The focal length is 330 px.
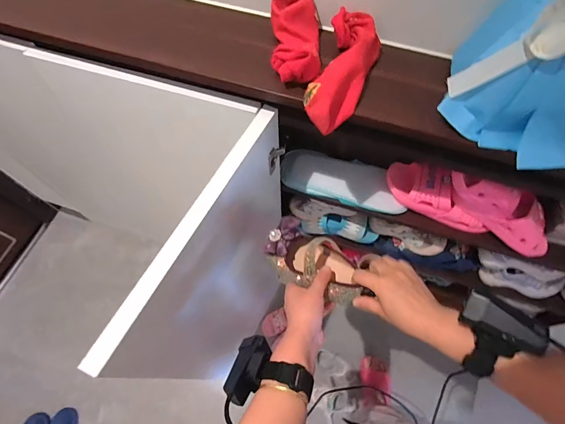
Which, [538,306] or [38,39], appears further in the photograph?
[538,306]

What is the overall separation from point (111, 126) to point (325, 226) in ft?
2.625

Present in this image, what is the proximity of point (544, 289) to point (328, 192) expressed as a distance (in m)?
0.643

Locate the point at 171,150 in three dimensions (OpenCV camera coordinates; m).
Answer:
(-0.414, -0.228, 1.244)

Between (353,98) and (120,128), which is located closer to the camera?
(353,98)

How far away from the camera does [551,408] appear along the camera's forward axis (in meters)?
0.280

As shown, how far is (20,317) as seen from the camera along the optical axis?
1.265 meters

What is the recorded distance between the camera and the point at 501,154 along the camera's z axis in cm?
41.4

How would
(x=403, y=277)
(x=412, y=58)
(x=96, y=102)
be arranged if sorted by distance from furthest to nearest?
(x=96, y=102), (x=412, y=58), (x=403, y=277)

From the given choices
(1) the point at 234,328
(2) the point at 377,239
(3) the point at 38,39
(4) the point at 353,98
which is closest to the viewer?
(4) the point at 353,98

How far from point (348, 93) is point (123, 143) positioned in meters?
0.977

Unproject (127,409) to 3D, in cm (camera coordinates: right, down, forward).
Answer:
(-53.4, 68.3, 111.6)

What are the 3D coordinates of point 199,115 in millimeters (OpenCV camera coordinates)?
(-297, -346, 1196)

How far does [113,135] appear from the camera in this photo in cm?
113.5

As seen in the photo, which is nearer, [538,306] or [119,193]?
[538,306]

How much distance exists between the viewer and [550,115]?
1.202ft

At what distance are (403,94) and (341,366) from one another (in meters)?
0.994

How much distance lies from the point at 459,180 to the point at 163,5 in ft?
1.941

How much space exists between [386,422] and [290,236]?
0.457m

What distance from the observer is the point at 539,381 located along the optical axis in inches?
11.19

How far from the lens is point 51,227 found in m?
1.456

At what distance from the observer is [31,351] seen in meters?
1.221

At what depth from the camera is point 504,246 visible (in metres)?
0.645
